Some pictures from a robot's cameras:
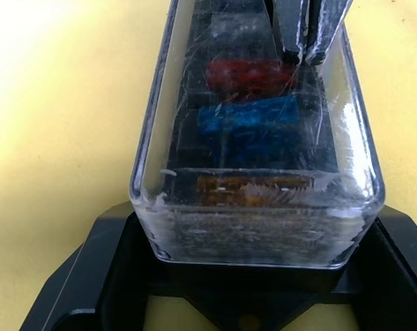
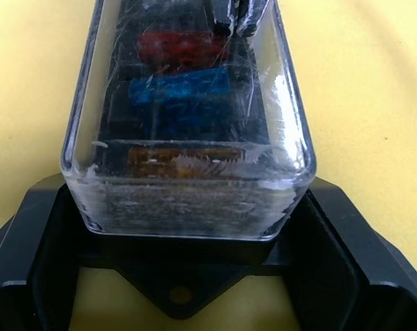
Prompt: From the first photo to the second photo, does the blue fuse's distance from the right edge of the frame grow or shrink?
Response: grow

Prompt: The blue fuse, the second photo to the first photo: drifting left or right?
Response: right

